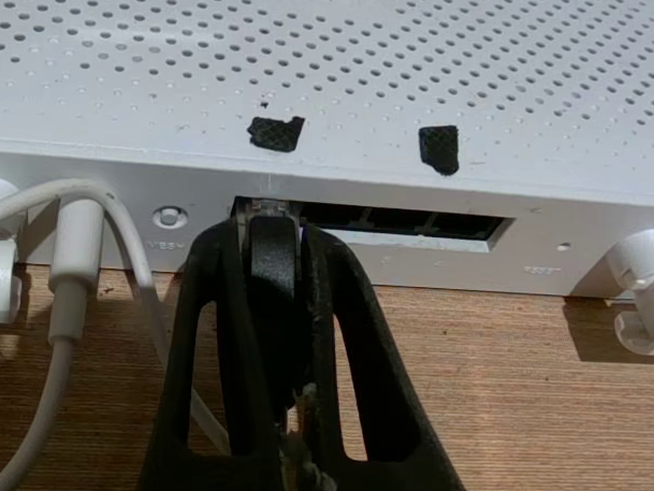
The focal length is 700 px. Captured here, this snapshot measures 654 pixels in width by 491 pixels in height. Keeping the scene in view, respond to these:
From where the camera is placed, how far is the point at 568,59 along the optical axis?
0.541 feet

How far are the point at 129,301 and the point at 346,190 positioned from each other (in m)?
0.05

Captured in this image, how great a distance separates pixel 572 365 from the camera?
0.539 ft

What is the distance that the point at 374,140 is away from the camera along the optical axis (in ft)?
0.44

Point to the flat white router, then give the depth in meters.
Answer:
(274, 31), 0.145 meters

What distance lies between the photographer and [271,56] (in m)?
0.14

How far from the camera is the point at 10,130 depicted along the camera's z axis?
11.3 centimetres

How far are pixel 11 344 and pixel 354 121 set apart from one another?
7.9 cm

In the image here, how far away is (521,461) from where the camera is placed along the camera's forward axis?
0.15 metres

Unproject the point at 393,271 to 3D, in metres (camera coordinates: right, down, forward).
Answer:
(0.014, 0.006, 0.157)

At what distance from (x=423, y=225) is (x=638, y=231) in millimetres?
44

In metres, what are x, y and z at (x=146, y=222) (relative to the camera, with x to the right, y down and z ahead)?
(-0.035, -0.004, 0.132)

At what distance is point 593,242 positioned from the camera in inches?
6.13

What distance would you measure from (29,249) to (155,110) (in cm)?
3.9

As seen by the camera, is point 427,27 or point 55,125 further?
point 427,27

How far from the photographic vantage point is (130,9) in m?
0.14

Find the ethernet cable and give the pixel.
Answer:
[271, 253]
